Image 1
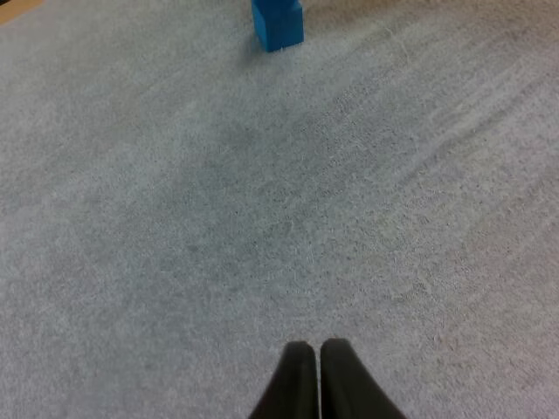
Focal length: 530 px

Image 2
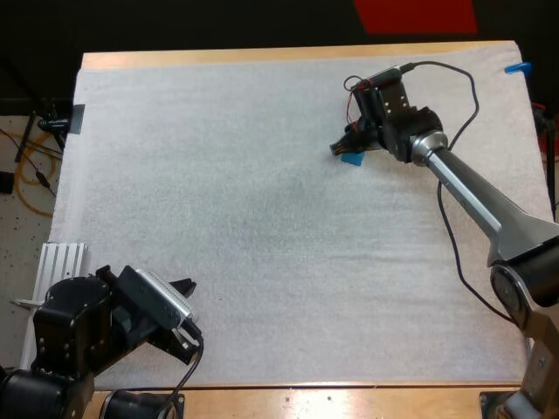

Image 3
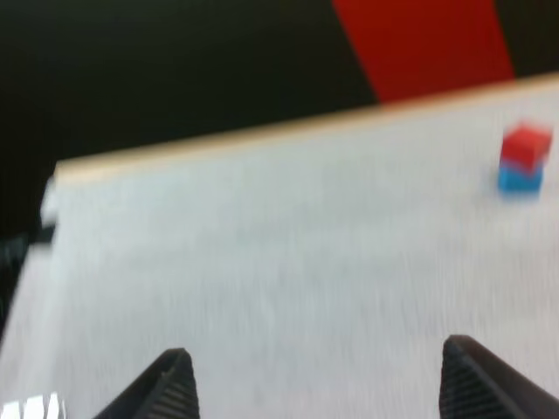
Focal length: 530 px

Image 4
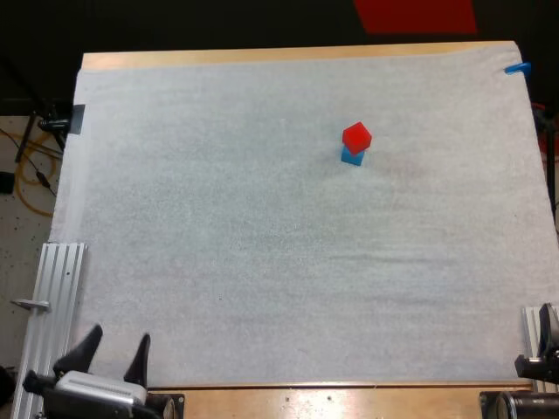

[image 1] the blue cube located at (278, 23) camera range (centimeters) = 50
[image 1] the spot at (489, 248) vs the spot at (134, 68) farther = spot at (134, 68)
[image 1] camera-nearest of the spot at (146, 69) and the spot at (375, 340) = spot at (375, 340)
